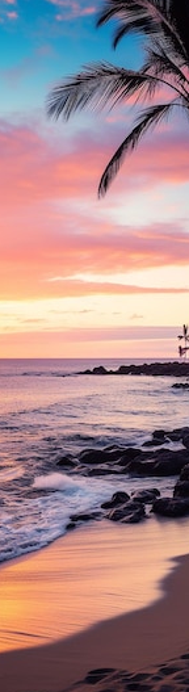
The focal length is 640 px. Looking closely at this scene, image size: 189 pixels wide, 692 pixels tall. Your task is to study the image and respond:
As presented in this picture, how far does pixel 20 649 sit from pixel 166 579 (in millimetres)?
2342

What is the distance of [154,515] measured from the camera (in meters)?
10.7

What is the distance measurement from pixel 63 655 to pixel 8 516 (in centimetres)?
616

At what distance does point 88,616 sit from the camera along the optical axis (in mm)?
5968

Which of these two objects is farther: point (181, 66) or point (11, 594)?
point (181, 66)

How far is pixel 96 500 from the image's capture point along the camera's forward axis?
12.5 meters

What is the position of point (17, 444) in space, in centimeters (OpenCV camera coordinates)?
(-271, 347, 2255)

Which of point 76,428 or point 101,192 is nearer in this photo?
point 101,192

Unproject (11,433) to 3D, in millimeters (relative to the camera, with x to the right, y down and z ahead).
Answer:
(-3402, 3587, 26062)

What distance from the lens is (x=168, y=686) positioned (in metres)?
4.09

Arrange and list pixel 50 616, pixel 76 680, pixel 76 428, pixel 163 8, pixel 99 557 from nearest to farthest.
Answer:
pixel 76 680
pixel 50 616
pixel 99 557
pixel 163 8
pixel 76 428

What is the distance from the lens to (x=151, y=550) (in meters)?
8.42

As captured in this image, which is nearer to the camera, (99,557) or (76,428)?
(99,557)

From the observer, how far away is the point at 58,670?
4.67 m

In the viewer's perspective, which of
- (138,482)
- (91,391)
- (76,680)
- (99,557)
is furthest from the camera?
(91,391)

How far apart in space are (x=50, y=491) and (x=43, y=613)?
7.91 m

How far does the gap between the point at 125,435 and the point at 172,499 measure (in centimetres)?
1503

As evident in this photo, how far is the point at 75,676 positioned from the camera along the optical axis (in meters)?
4.50

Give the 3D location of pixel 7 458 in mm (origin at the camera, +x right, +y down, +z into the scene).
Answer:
(-2574, 3326, 18854)

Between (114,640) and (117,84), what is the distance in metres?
8.54

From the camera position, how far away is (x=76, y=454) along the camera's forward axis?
20.1 metres

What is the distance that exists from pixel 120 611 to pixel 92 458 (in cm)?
1276

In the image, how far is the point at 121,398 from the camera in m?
48.7
